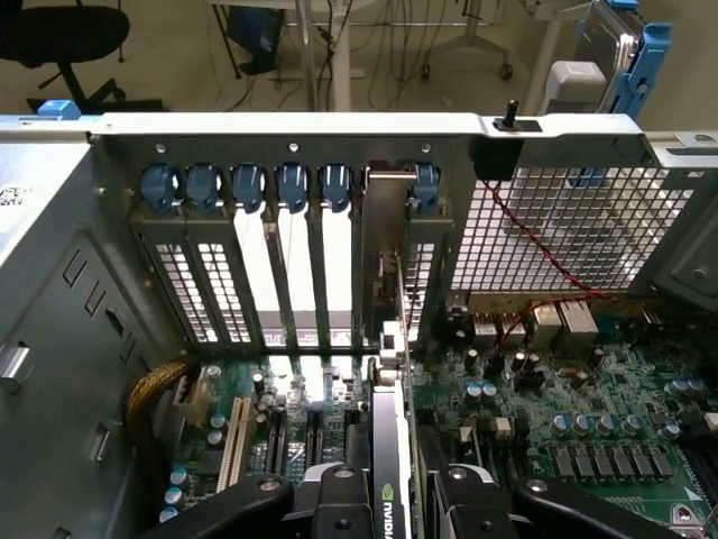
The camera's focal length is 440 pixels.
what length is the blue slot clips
22 millimetres
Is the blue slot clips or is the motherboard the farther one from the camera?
The motherboard
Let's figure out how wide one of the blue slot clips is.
14 millimetres
